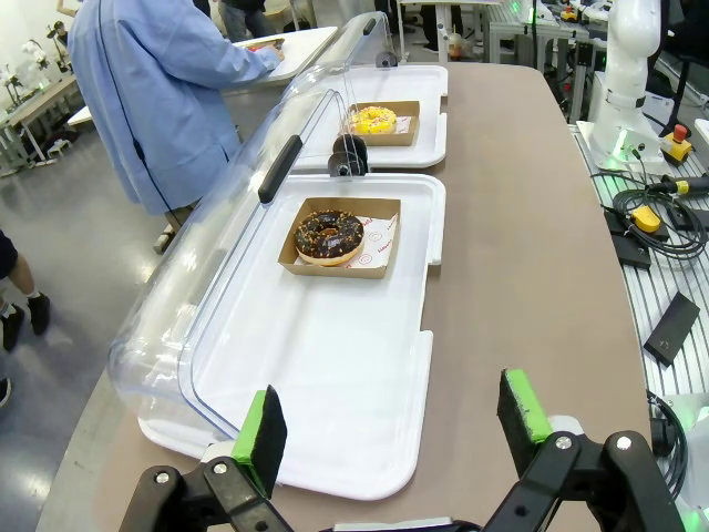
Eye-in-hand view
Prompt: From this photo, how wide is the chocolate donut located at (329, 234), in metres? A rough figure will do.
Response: That'd be about 0.09 metres.

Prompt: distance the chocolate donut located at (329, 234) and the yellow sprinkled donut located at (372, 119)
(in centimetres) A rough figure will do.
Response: Just about 32 centimetres.

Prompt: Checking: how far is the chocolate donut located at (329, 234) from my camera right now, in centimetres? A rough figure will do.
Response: 53 centimetres.

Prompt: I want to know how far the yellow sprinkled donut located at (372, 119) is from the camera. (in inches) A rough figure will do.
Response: Estimated at 29 inches.

